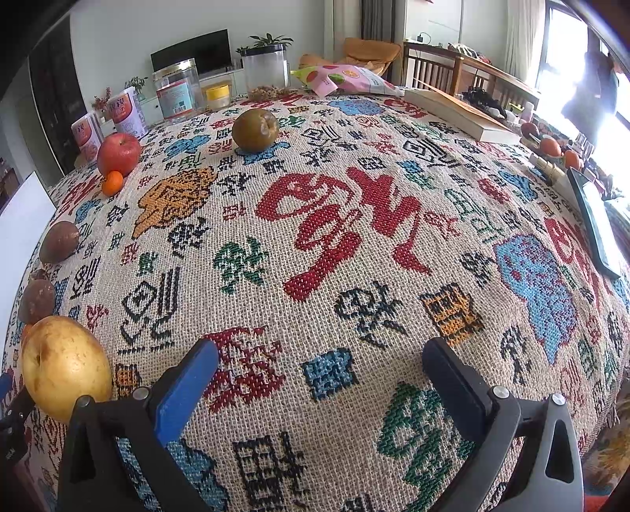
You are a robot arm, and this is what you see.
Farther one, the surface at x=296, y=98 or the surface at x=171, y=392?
The surface at x=296, y=98.
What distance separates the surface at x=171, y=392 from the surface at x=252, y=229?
119 mm.
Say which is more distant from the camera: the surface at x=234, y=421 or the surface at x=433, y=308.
The surface at x=433, y=308.
